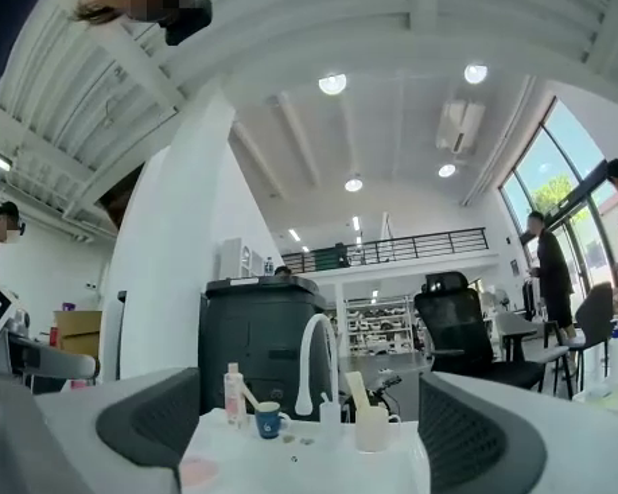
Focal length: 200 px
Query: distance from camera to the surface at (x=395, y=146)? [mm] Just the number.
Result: 5354
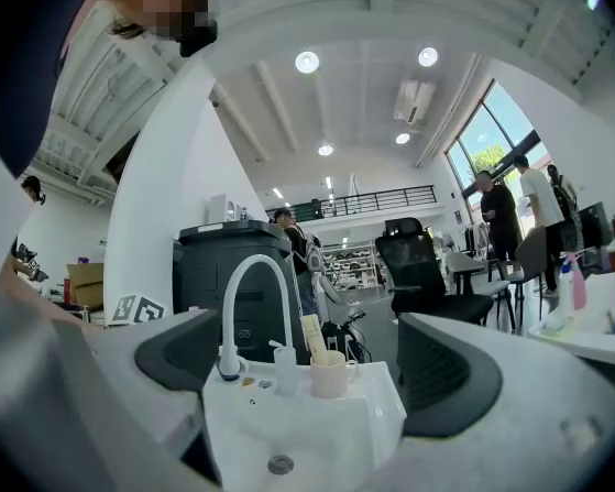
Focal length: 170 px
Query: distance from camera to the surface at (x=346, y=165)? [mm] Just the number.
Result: 5935
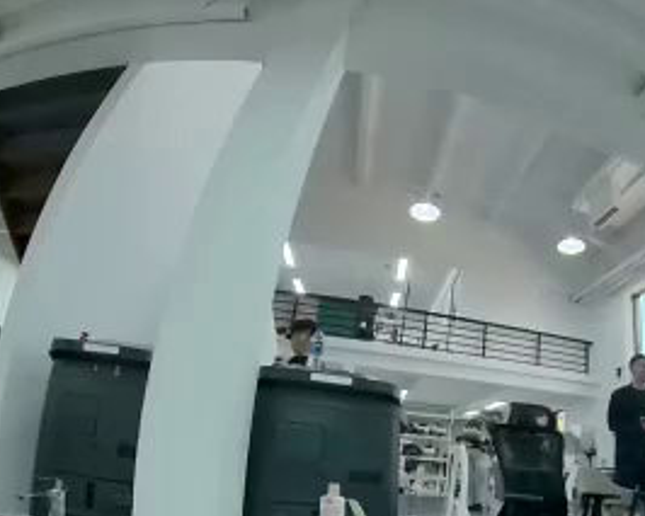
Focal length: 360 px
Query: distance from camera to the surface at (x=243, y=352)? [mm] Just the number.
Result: 1012
